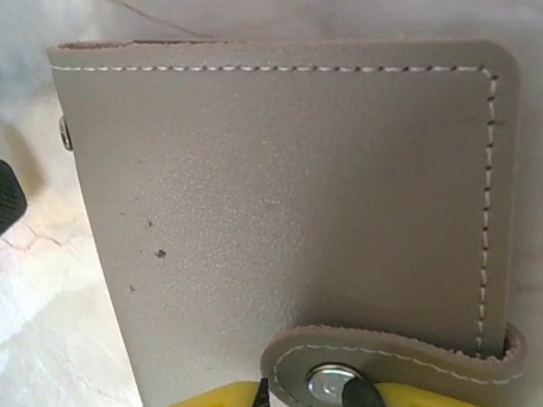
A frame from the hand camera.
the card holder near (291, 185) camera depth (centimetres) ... 8.2
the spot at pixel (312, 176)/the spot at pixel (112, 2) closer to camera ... spot at pixel (312, 176)
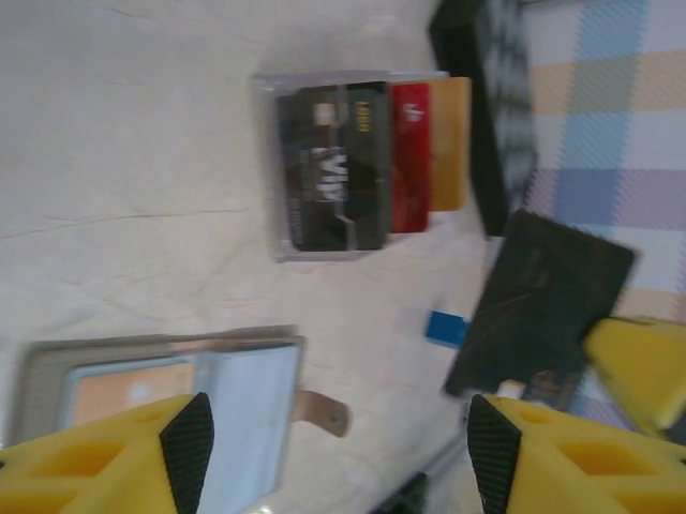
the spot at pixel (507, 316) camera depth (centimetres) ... 17.4
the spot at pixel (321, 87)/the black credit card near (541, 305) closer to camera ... black credit card near (541, 305)
